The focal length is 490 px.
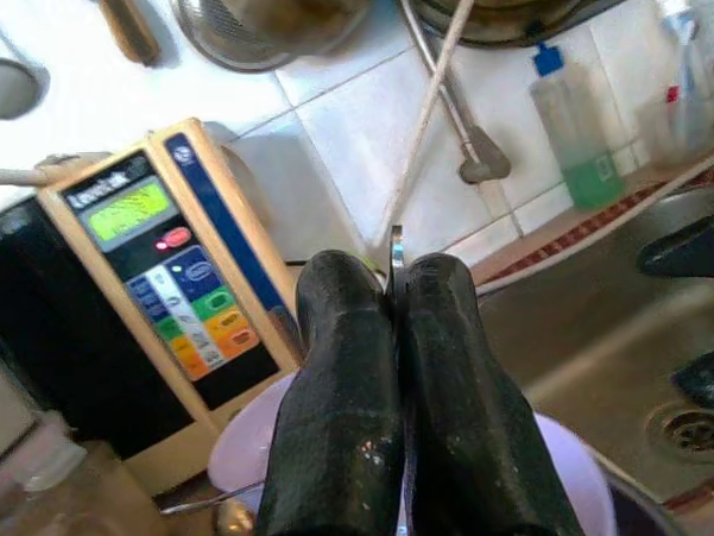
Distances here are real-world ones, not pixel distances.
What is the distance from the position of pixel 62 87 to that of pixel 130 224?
0.787 ft

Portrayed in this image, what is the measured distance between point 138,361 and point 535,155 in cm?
53.1

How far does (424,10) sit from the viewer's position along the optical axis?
21.65 inches

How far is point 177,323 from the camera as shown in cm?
39.8

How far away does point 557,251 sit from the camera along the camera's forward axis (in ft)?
1.81

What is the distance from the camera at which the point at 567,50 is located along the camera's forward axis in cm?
62.2

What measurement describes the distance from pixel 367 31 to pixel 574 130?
275mm

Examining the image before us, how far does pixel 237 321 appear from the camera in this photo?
1.342 ft

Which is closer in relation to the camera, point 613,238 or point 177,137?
point 177,137

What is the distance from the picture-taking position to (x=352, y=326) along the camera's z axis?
0.07 m

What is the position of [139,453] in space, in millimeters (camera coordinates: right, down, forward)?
(-189, 161, 407)

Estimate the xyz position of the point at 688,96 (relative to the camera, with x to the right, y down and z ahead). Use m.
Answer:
(0.393, -0.203, 0.565)

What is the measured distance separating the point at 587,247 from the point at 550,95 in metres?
0.19

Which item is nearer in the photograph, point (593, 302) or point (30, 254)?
point (30, 254)

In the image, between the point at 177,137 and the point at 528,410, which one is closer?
the point at 528,410

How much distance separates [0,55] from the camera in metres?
0.49

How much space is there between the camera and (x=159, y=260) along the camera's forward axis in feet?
1.28

